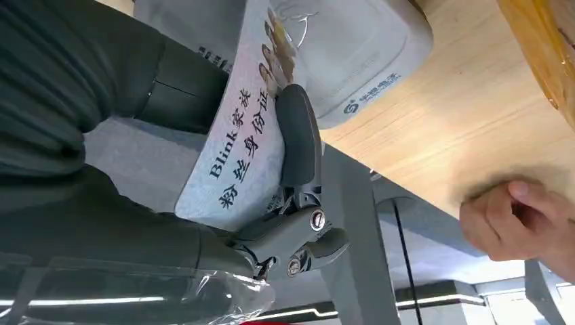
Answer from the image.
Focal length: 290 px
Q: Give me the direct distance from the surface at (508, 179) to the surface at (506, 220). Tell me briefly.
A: About 49 mm, straight-line.
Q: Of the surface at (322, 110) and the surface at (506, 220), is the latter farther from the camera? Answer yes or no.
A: yes
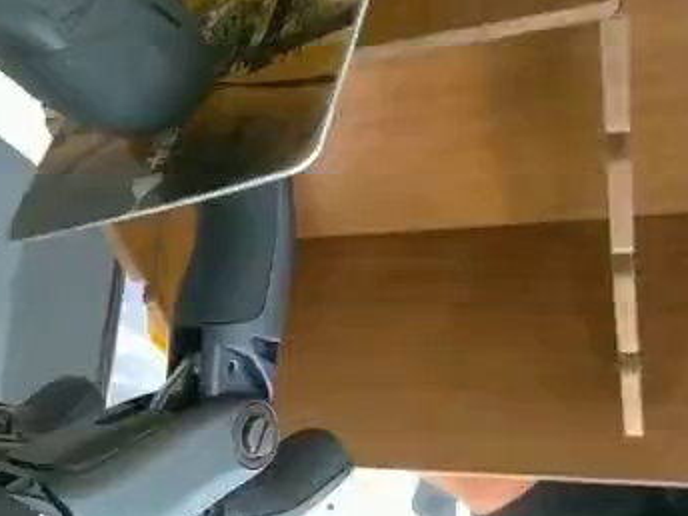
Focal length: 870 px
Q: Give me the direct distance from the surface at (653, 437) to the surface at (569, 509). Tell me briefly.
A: About 606 mm, straight-line.
